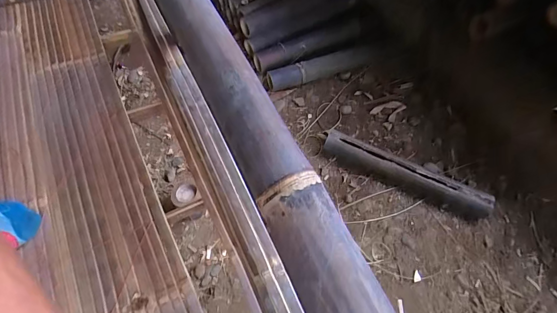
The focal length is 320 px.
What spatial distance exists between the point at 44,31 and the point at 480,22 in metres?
1.043

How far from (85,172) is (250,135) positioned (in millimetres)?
313

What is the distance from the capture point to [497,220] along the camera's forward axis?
835 millimetres

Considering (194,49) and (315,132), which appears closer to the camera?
(194,49)

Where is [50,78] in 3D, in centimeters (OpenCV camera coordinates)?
(-42.2, -14.4, 59.8)

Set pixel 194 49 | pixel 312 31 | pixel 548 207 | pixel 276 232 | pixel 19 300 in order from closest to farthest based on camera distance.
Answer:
pixel 19 300, pixel 276 232, pixel 194 49, pixel 548 207, pixel 312 31

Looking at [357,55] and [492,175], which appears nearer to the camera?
[492,175]

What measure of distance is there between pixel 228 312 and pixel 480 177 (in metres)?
0.750

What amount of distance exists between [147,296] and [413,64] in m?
1.022

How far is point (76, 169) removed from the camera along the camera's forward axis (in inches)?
19.94

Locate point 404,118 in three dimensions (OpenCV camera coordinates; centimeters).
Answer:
(38.5, -11.6, 99.0)

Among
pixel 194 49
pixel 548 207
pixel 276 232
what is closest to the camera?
pixel 276 232

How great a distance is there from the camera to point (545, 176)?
85.2 centimetres

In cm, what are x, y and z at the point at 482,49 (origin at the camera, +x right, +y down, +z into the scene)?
(55.1, -28.8, 87.4)

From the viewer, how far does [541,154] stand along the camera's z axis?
33.53 inches

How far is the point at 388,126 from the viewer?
982 millimetres

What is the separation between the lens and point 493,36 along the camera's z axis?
842mm

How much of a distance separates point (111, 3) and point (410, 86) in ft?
3.413

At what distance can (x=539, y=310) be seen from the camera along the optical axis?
0.719 metres

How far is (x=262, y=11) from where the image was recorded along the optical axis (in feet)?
3.425

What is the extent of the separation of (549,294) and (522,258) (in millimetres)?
87

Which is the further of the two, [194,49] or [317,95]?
[317,95]

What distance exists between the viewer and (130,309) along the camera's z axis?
1.388 feet
